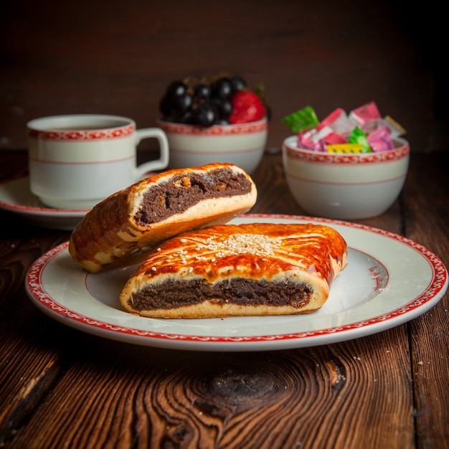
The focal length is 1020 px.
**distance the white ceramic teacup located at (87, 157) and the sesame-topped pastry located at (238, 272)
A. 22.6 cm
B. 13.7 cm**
A

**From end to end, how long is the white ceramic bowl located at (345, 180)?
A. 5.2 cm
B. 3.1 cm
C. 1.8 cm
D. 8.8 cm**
D

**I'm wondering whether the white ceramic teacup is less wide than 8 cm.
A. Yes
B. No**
A

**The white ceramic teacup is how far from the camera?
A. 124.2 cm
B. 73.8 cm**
B

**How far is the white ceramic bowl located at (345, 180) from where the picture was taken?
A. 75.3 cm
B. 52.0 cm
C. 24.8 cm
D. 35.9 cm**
A

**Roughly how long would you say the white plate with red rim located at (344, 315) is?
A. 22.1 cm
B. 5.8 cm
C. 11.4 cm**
A

